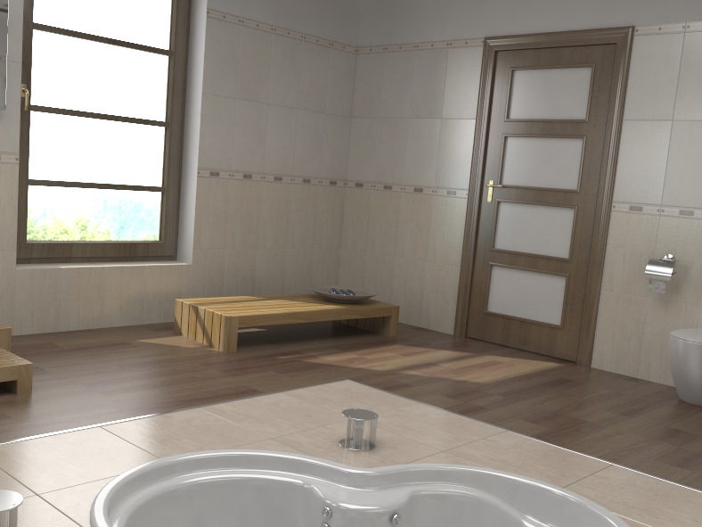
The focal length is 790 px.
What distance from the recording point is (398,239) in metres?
6.19

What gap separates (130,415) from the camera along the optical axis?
3.34 m

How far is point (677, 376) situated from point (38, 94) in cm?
403

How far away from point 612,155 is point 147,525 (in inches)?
144

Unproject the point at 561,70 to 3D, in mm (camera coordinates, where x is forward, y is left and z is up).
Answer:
(5284, -1381, 1262)

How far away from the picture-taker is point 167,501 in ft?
9.01

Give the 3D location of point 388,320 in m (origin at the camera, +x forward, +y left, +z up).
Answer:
(5.59, -0.27, -0.40)

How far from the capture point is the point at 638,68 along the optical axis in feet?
16.1

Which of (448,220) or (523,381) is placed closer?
(523,381)

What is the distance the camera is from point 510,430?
3.61 m

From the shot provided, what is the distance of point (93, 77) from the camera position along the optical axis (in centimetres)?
498

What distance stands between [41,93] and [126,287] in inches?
51.7

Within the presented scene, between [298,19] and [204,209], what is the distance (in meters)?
1.64

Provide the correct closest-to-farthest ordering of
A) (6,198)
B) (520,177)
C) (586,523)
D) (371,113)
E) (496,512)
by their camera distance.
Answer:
(586,523) → (496,512) → (6,198) → (520,177) → (371,113)

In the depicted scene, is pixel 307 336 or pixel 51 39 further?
pixel 307 336

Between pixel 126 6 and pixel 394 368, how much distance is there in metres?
2.87

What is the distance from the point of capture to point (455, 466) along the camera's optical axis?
9.90ft

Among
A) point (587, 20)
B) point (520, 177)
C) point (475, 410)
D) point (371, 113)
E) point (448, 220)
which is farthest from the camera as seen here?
point (371, 113)

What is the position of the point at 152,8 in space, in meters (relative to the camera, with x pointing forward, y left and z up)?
(5.23, 1.31, 1.68)

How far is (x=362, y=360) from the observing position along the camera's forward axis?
476cm

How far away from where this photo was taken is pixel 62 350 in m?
4.35

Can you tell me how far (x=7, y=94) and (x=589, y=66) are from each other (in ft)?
11.6
